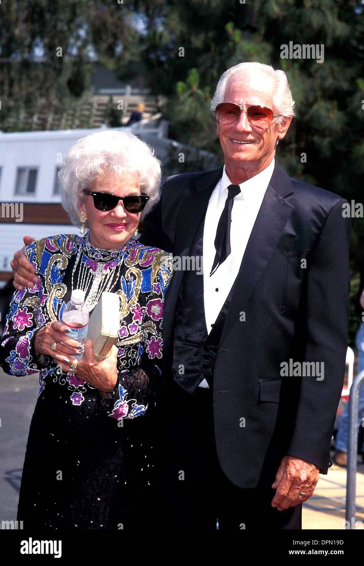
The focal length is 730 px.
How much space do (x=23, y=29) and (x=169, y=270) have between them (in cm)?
1692

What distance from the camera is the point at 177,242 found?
3031mm

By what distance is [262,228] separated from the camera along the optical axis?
9.39ft

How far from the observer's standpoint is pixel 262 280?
279 centimetres

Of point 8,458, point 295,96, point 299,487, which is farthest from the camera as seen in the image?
point 295,96

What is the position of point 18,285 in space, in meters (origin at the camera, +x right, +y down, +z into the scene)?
(-0.65, 0.01, 2.90)

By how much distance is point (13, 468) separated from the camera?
20.2 feet

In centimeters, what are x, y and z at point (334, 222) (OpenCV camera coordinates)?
(59, -23, 280)

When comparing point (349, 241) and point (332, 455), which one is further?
point (332, 455)

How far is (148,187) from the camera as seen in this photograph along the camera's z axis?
2.91 metres

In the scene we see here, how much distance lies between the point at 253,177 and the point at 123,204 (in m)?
0.56

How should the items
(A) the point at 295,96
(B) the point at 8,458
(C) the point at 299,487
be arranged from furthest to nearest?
(A) the point at 295,96 → (B) the point at 8,458 → (C) the point at 299,487

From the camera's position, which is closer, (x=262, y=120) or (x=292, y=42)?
(x=262, y=120)

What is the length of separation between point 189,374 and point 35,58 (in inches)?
743

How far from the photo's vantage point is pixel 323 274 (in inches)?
108

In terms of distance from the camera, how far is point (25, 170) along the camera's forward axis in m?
14.2

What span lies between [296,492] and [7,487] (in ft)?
11.6

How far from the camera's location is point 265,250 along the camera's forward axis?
2.82 metres

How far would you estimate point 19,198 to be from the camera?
46.4ft

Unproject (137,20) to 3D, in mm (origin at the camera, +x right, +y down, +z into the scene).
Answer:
(-1213, -7130, 19844)

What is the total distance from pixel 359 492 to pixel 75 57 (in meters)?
16.3

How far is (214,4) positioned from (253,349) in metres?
10.7

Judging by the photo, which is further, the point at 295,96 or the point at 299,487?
the point at 295,96
